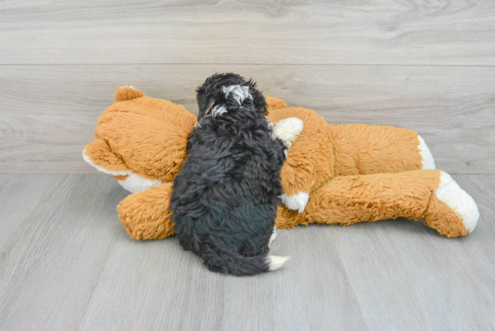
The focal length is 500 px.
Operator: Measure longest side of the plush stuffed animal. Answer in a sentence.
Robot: A ruler laid along the plush stuffed animal would read about 596 mm.
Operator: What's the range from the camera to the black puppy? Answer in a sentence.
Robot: Relative to the camera, the black puppy sits at a depth of 676 mm.
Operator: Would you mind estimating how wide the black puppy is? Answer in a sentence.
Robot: The real width of the black puppy is roughly 143 mm.
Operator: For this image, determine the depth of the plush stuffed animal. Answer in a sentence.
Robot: Looking through the camera, the plush stuffed animal is about 746 mm away.
